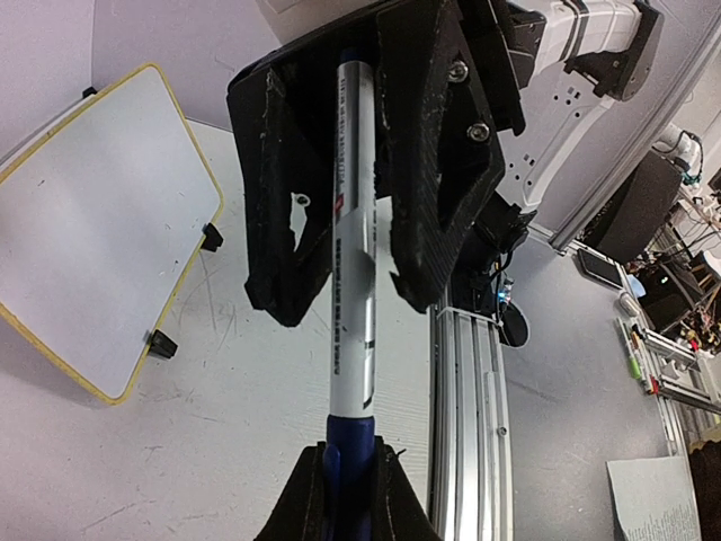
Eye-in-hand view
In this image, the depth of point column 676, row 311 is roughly 140 centimeters.
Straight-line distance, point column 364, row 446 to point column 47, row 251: 28 centimeters.
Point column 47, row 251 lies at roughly 23 centimeters from the camera.
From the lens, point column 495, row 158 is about 12 centimeters away.
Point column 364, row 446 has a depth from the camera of 8 centimeters.
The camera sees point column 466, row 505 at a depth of 34 centimeters.
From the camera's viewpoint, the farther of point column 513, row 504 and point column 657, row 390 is point column 657, row 390.
